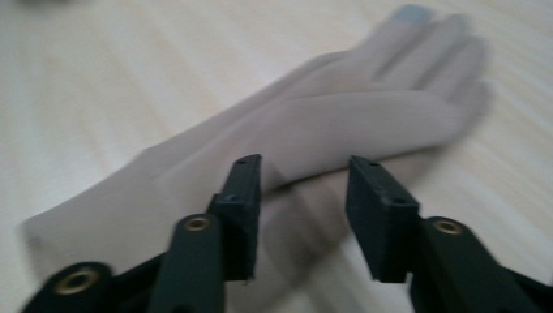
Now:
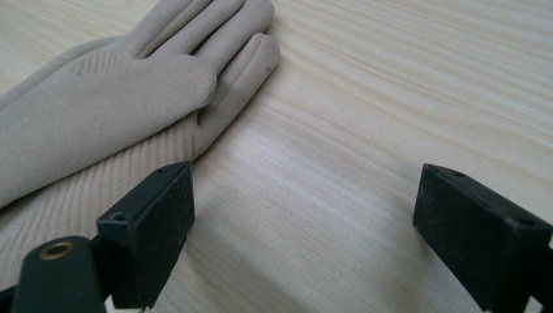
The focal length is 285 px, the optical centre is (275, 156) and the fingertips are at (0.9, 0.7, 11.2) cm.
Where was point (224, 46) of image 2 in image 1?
[450, 86]
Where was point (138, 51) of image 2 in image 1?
[373, 75]
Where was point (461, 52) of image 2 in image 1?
out of view
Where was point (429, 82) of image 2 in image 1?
out of view
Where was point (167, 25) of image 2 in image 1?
[394, 51]
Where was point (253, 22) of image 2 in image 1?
[469, 65]
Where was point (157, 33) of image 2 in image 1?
[386, 59]
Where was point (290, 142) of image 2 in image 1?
[492, 185]
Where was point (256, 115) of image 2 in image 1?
[460, 155]
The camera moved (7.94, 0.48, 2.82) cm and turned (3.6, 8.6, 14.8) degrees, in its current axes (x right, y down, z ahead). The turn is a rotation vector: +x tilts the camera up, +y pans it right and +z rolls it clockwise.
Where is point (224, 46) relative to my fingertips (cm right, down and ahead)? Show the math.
Match in image 1: (450, 86)
Lens distortion: small
Without the rotation = (450, 86) rotated by (-3.6, -8.6, -14.8) degrees = (375, 75)
Shift in x = 375 - 224 = 151 px
Pixels from centre = 375 - 275 = 100 px
Depth = (focal length * move right - pixels from centre * move ahead) / shift = (285 * 7.94 - 100 * 2.82) / 151 = (2262.9 - 282) / 151 = 1980.9 / 151 = 13.1 cm
Right of the camera = (x - centre x) * depth / focal length = (224 - 275) * 13.1 / 285 = -2.3 cm
Down from the camera = (y - centre y) * depth / focal length = (46 - 156) * 13.1 / 285 = -5.1 cm
Offset = (right, down, depth) - fingertips = (-2.3, -5.1, 13.1) - (0.9, 0.7, 11.2) = (-3.2, -5.8, 1.9) cm
If I closed now, would that point be between the fingertips? no
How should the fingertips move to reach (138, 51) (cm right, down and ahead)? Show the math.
Match in image 1: (373, 75)
Lens distortion: small
Without the rotation = (373, 75) rotated by (-3.6, -8.6, -14.8) degrees = (306, 80)
Shift in x = 306 - 138 = 168 px
Pixels from centre = 306 - 275 = 31 px
Depth = (focal length * move right - pixels from centre * move ahead) / shift = (285 * 7.94 - 31 * 2.82) / 168 = (2262.9 - 87.42) / 168 = 2175.48 / 168 = 12.9 cm
Right of the camera = (x - centre x) * depth / focal length = (138 - 275) * 12.9 / 285 = -6.2 cm
Down from the camera = (y - centre y) * depth / focal length = (51 - 156) * 12.9 / 285 = -4.8 cm
Offset = (right, down, depth) - fingertips = (-6.2, -4.8, 12.9) - (0.9, 0.7, 11.2) = (-7.1, -5.5, 1.7) cm
If I closed now, would that point be between the fingertips? no
